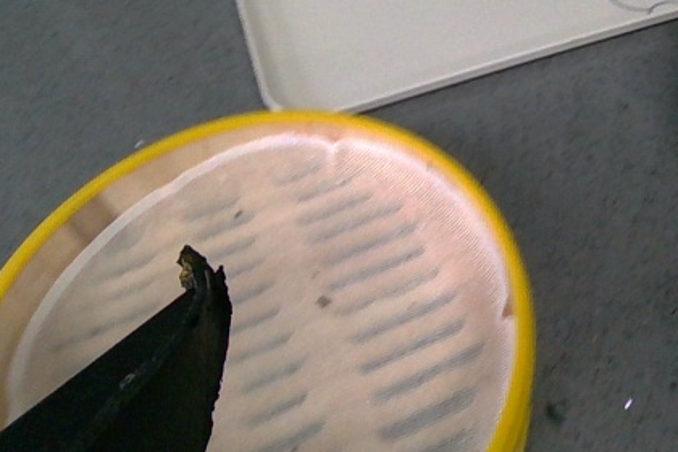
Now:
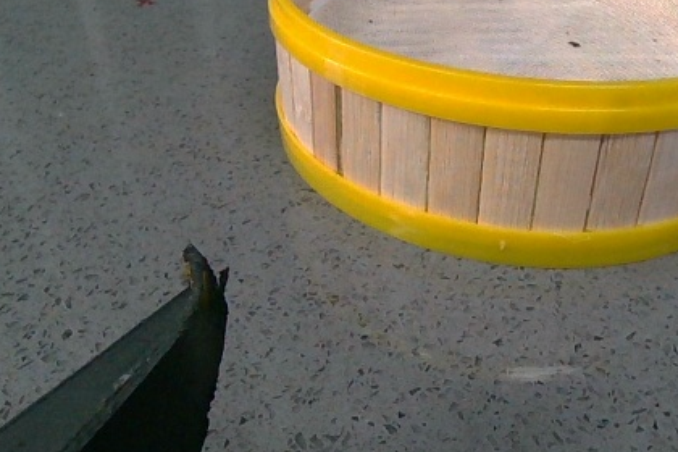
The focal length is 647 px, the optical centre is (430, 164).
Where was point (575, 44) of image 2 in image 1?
[324, 301]
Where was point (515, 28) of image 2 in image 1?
[259, 278]
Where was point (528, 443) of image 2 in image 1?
out of view
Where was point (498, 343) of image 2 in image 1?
out of view
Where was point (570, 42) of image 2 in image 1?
[319, 299]
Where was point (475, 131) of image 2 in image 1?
out of view
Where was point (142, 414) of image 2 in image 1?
on the gripper
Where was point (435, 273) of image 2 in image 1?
out of view
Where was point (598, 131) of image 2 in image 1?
out of view
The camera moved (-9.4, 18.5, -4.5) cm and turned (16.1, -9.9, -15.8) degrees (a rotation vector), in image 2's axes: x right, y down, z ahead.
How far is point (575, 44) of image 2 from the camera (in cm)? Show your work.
In image 1: (324, 301)
Lens distortion: small
Corrected for the turn = (324, 301) rotated by (-16.1, 9.9, 15.8) degrees = (369, 479)
Shift in y = 479 - 44 = 435 px
Pixels from centre = 479 - 164 = 315 px
Depth = (focal length * move down - pixels from centre * move ahead) / shift = (647 * 18.5 - 315 * (-4.5)) / 435 = (11969.5 - (-1417.5)) / 435 = 13387 / 435 = 30.8 cm
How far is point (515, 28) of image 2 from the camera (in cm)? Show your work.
In image 1: (259, 278)
Lens distortion: small
Corrected for the turn = (259, 278) rotated by (-16.1, 9.9, 15.8) degrees = (313, 431)
Shift in y = 431 - 28 = 403 px
Pixels from centre = 431 - 164 = 267 px
Depth = (focal length * move down - pixels from centre * move ahead) / shift = (647 * 18.5 - 267 * (-4.5)) / 403 = (11969.5 - (-1201.5)) / 403 = 13171 / 403 = 32.7 cm
